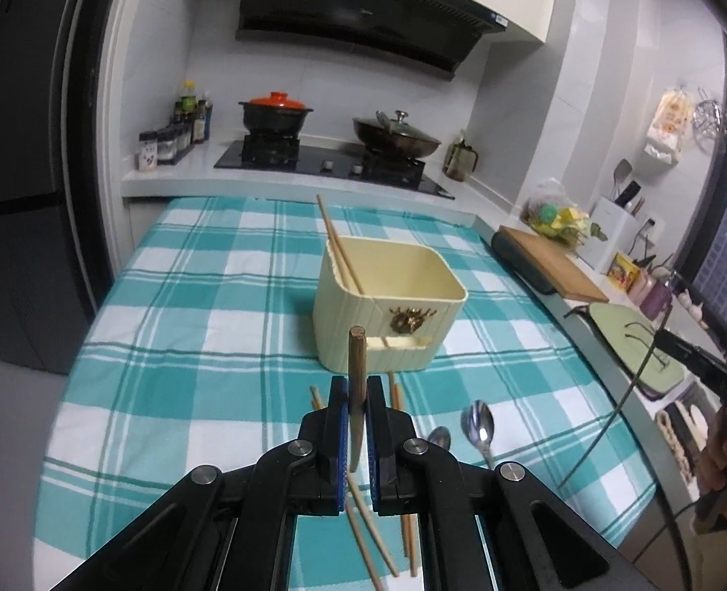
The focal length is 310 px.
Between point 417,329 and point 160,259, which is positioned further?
point 160,259

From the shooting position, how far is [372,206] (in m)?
0.829

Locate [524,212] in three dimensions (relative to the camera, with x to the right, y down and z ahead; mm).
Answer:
(607, -314, 1041)

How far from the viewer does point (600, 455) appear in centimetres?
33.9

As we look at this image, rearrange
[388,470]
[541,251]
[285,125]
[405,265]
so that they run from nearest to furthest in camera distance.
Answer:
1. [388,470]
2. [405,265]
3. [541,251]
4. [285,125]

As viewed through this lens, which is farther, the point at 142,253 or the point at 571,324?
the point at 571,324

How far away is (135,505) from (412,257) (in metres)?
0.458

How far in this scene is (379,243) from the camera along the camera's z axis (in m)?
0.423

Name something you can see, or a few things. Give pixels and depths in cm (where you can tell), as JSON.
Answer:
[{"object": "cream utensil box", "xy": [336, 325], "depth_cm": 34.2}, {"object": "dark wooden chopstick", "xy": [357, 371]}, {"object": "teal checked cloth", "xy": [204, 325], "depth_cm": 38.2}, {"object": "dark fridge", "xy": [12, 173]}]

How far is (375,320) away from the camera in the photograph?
0.334m

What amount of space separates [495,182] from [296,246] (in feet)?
3.038

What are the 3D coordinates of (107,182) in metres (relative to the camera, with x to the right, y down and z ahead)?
(-0.619, -0.283, 0.532)

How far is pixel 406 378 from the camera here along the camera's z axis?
15.78 inches

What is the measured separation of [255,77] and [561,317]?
51.71 inches

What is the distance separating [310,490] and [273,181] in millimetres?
780

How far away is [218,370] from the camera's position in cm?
33.6

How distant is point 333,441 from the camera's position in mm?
73

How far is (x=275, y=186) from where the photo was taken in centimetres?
73.2
